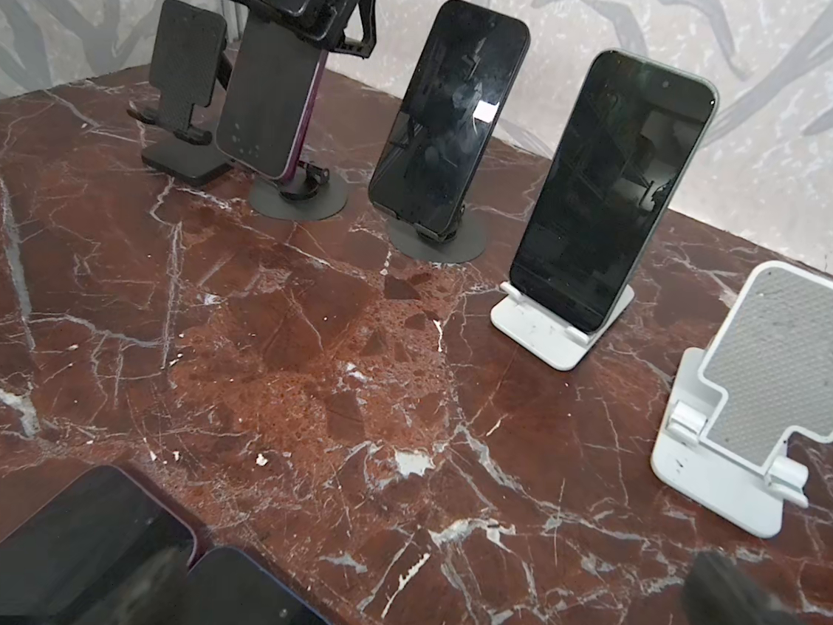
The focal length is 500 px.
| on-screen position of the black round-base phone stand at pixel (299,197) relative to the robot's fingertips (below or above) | above |
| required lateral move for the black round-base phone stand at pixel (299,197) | left |
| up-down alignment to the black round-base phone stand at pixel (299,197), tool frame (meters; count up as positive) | -0.037 |
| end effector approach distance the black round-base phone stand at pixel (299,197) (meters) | 0.349 |
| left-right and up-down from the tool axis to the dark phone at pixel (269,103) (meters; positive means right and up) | [-0.123, 0.039] |
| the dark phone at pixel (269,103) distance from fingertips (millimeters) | 342 |
